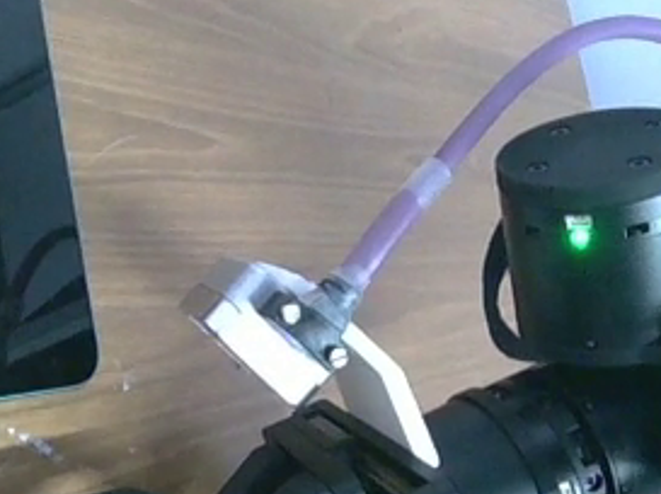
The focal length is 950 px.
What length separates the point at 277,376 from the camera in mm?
261

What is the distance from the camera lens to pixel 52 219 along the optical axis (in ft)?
0.959

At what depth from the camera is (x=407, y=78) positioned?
20.65 inches

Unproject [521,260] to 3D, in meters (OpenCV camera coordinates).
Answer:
(0.055, 0.005, 0.286)

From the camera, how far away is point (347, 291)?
261mm

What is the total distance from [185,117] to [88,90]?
48 mm

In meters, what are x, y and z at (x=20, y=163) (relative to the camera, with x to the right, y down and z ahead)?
(-0.095, -0.026, 0.287)

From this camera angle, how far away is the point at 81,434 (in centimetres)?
29.0

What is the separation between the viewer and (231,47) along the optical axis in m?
0.405

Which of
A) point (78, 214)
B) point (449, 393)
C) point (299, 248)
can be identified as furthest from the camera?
point (449, 393)

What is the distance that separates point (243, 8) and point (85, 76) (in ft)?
0.351

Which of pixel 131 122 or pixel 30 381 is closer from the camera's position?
pixel 30 381

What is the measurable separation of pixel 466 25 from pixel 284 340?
15.20 inches

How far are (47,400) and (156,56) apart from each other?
0.477ft

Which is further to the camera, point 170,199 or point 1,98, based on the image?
point 170,199

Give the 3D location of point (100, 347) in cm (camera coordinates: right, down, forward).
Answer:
(-7.6, 3.3, 30.6)

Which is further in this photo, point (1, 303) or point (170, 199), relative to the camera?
point (170, 199)

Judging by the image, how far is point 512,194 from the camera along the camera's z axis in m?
0.281

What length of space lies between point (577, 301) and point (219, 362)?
13.4 cm

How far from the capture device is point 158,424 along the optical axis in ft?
1.041

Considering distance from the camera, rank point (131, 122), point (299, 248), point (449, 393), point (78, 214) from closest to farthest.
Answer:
1. point (78, 214)
2. point (131, 122)
3. point (299, 248)
4. point (449, 393)

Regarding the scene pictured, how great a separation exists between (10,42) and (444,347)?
274 mm

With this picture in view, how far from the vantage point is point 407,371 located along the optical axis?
0.454 metres
